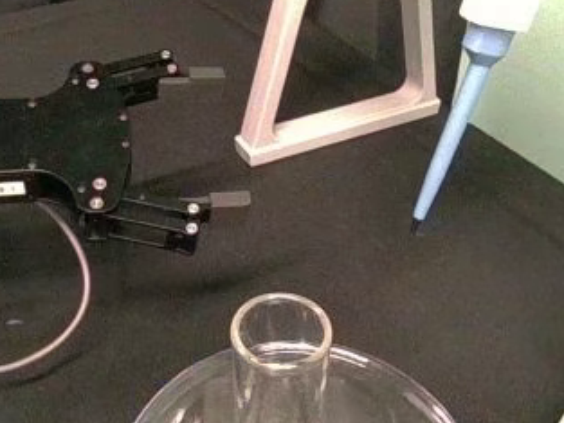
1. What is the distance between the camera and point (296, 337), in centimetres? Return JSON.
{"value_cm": 14.7}
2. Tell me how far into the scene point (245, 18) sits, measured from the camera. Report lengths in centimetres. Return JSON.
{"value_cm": 69.0}
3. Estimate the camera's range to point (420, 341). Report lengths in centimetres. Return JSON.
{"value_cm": 38.3}
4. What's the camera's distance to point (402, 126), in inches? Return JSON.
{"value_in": 21.4}
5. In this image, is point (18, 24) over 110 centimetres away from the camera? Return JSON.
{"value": false}
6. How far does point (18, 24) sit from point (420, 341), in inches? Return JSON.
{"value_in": 19.8}
